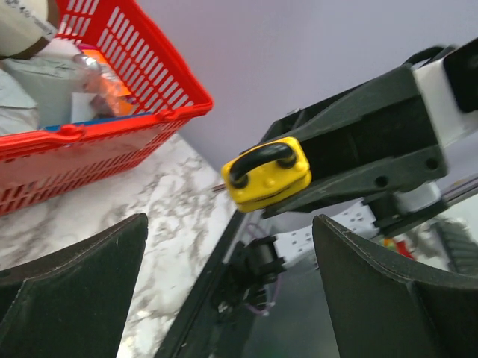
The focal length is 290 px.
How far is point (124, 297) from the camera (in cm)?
12.0
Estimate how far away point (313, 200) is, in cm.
17.7
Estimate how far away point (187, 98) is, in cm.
56.0
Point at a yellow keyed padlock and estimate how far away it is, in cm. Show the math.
Position in the image: (272, 171)
Edge pixels: (229, 192), (305, 155)
Span in the image = sqrt((305 - 229)^2 + (192 - 155)^2) = 85 px
Actual span: about 4.4 cm
Distance from the camera = focal length * actual span / span in the image = 290 * 4.4 / 85 = 15.0 cm
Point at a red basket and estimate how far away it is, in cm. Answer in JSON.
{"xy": [45, 164], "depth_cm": 35.4}
